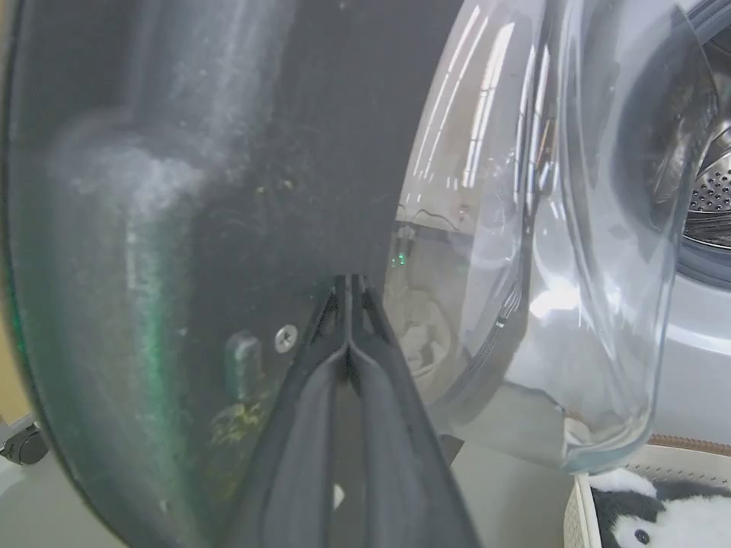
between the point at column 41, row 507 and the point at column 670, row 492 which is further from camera the point at column 41, row 507
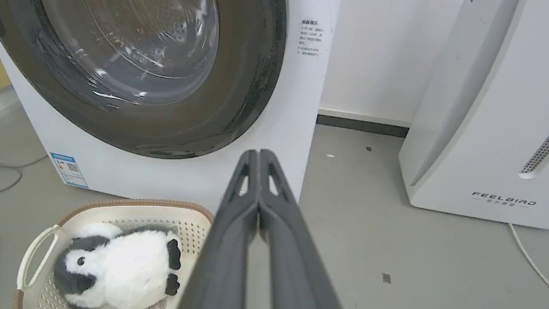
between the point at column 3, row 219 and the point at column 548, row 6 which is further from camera the point at column 3, row 219
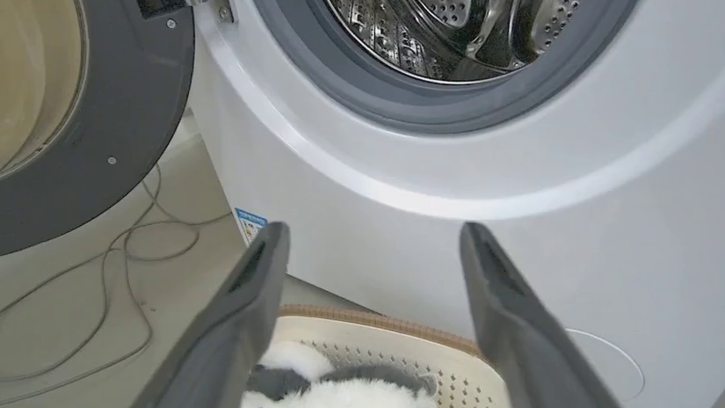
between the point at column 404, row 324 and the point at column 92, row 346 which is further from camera the point at column 92, row 346
